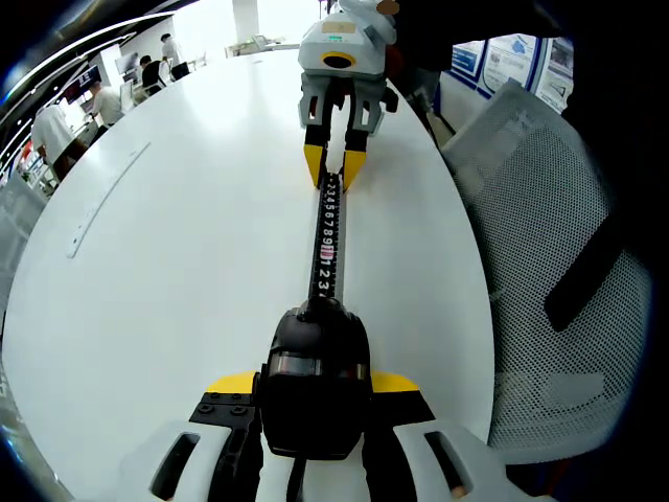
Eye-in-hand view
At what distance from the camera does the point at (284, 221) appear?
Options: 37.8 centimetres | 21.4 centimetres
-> 21.4 centimetres
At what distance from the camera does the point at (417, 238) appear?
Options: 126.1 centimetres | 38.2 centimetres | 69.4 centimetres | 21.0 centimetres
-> 21.0 centimetres
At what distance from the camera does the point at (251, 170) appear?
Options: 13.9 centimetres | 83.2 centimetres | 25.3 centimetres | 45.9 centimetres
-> 25.3 centimetres
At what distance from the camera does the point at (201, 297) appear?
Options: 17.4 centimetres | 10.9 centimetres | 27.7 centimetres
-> 17.4 centimetres
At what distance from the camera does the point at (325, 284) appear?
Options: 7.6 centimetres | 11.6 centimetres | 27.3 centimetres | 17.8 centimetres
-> 17.8 centimetres
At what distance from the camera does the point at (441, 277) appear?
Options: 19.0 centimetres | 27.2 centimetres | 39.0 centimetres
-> 19.0 centimetres
